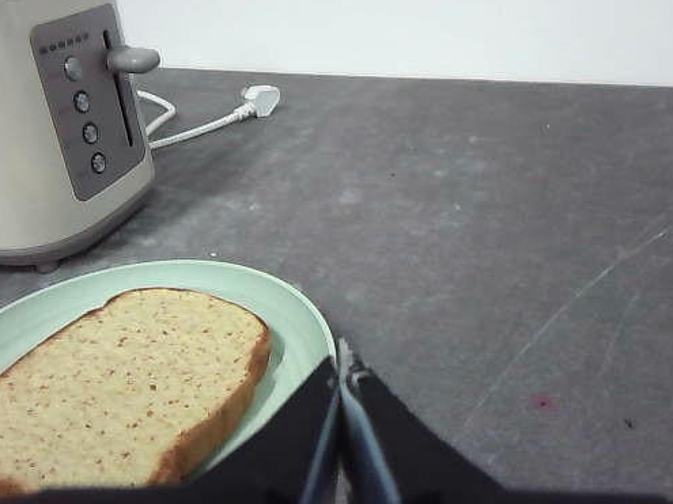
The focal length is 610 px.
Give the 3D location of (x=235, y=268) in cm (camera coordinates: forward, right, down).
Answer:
(36.0, -5.9, 1.0)

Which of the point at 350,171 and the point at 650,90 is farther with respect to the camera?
the point at 650,90

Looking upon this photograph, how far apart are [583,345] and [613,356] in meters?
0.015

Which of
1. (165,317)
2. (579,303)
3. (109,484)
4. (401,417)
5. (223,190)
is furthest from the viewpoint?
(223,190)

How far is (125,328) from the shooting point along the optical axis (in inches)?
12.65

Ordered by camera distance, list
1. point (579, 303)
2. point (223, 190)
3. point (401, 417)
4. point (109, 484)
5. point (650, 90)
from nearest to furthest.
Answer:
point (401, 417)
point (109, 484)
point (579, 303)
point (223, 190)
point (650, 90)

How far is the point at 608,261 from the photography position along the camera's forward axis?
1.274 ft

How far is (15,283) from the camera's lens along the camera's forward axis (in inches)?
15.93

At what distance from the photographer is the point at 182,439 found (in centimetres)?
25.6

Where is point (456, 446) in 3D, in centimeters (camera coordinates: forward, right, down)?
(27.1, 5.3, 8.6)

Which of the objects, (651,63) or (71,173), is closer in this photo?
(71,173)

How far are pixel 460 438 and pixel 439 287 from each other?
119mm

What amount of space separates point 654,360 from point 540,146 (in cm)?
29.2

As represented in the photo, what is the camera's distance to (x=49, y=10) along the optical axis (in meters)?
0.357

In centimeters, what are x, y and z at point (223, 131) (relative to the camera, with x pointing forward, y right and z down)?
(63.8, -11.7, -12.6)

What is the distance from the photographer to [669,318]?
336 mm

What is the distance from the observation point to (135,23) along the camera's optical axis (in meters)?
0.845

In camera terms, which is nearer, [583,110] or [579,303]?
[579,303]

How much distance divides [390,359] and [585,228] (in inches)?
7.56

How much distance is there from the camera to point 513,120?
24.31 inches

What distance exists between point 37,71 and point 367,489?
1.129 feet

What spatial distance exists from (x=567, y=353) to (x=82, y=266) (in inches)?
12.25

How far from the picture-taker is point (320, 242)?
0.431 metres
